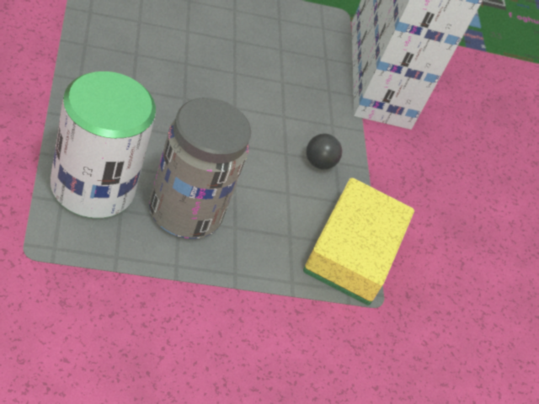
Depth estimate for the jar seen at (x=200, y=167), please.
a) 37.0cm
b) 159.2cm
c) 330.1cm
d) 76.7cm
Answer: d
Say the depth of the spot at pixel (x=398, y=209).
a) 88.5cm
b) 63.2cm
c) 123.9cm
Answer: a
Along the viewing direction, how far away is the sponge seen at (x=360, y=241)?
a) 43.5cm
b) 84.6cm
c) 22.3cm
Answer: b
